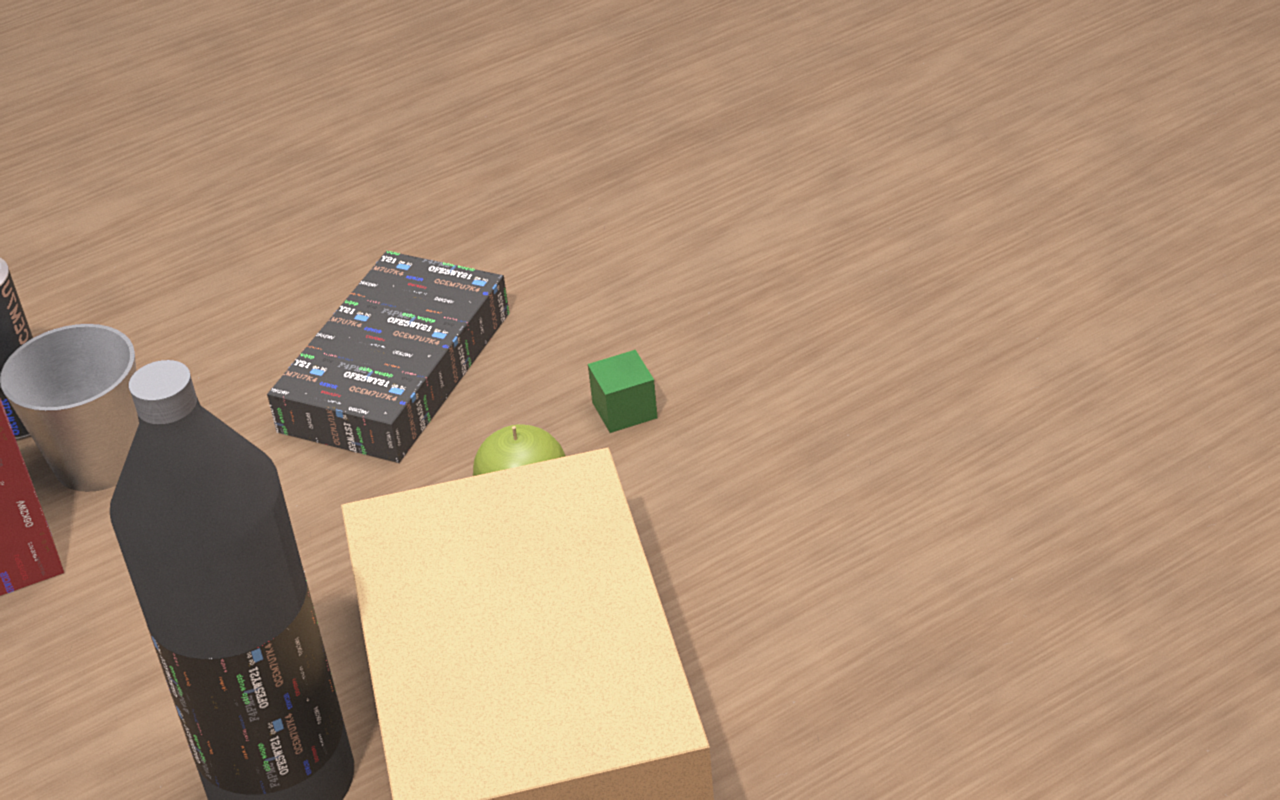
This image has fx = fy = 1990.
the bottle at (227, 600)-to-box at (389, 356) depth gap (cm): 39
the spot at (426, 754)-to-cup at (69, 377) depth gap (cm): 32
the spot at (673, 754)-to-spot at (109, 440) depth gap (cm): 28
est. distance the box at (389, 356) to the block at (622, 391) (cm): 17
